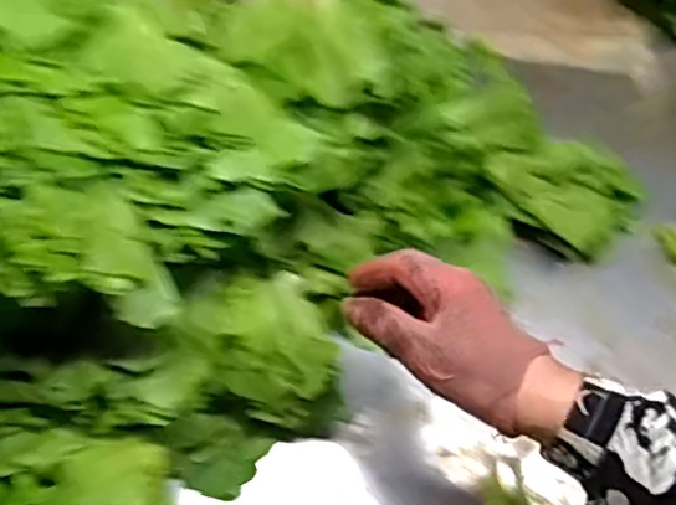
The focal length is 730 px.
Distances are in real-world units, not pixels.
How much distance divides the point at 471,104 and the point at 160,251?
343 millimetres

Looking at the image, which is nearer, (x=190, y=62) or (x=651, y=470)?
(x=651, y=470)

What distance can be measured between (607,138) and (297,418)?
1.445 feet

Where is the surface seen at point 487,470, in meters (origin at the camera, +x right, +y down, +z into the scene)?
(0.118, 0.174, 0.569)

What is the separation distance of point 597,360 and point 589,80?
11.66 inches

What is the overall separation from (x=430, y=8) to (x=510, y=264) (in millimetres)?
320

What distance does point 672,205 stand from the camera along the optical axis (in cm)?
73.3

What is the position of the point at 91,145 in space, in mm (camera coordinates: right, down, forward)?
(-141, -60, 412)

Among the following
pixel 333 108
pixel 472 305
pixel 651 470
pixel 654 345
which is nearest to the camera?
pixel 651 470

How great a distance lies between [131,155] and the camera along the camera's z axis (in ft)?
1.385

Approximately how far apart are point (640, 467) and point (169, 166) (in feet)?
0.999

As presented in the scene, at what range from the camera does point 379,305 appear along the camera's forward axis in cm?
44.3

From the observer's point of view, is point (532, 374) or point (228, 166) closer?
point (532, 374)

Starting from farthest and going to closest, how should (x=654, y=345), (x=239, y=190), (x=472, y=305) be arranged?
(x=654, y=345) → (x=239, y=190) → (x=472, y=305)

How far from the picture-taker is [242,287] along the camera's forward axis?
514 millimetres

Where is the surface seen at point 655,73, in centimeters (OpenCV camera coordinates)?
(30.9, -17.1, 76.4)

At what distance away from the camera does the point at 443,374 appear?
15.90 inches

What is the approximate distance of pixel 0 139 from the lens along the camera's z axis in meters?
0.385

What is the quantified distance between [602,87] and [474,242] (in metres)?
0.263

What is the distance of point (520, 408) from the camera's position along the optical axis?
0.390 meters

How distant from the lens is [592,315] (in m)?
0.637

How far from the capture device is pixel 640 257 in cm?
65.7

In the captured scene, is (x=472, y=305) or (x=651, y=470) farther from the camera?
(x=472, y=305)
